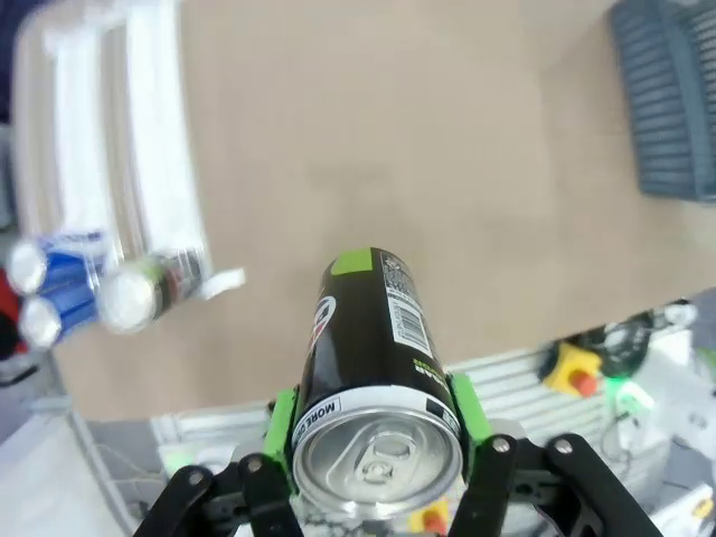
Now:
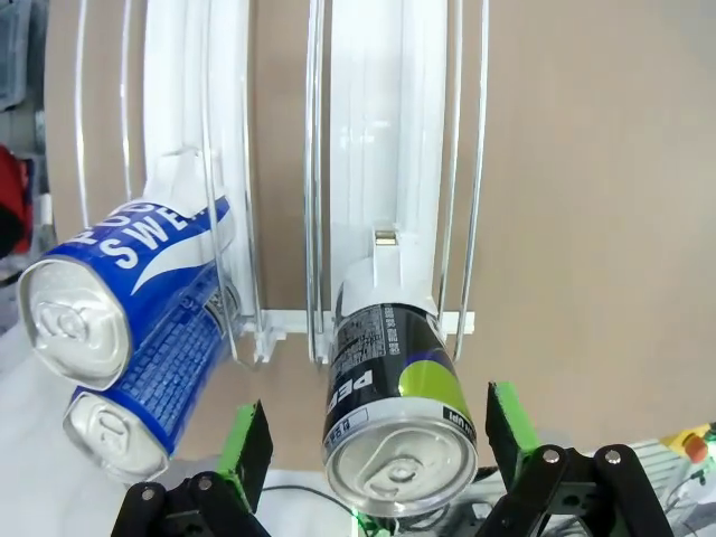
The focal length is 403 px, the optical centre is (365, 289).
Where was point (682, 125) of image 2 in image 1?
[350, 110]
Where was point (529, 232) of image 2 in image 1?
[254, 214]
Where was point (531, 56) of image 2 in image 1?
[228, 118]
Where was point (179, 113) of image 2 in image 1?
[78, 200]
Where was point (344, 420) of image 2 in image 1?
moved
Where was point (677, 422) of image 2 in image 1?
[487, 339]
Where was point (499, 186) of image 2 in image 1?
[228, 194]
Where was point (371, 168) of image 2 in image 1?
[160, 204]
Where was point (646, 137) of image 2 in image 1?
[318, 131]
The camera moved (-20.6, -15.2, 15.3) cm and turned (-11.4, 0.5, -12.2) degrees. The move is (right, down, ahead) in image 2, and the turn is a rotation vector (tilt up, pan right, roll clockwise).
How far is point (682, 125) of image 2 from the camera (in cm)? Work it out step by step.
In image 1: (350, 110)
Lens distortion: too large to triangulate
Depth by eye ≈ 21.6 cm
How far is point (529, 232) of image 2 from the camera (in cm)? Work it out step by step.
In image 1: (254, 214)
Lens distortion: too large to triangulate
Depth by eye ≈ 25.0 cm
